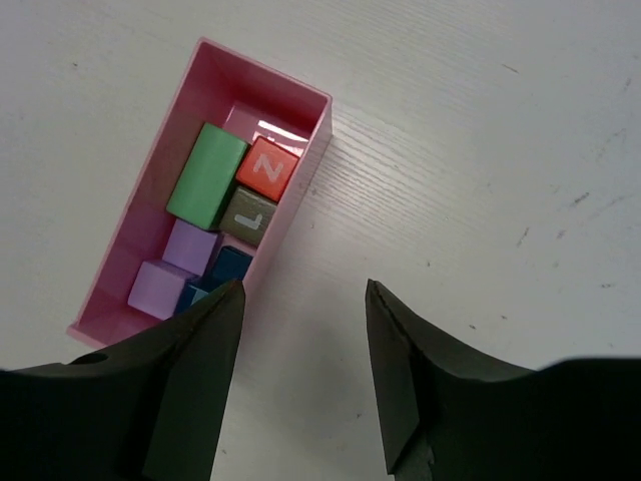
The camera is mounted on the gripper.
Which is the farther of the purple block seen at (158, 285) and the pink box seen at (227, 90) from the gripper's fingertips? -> the pink box
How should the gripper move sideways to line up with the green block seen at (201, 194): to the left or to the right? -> left
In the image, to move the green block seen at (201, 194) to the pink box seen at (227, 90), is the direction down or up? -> up
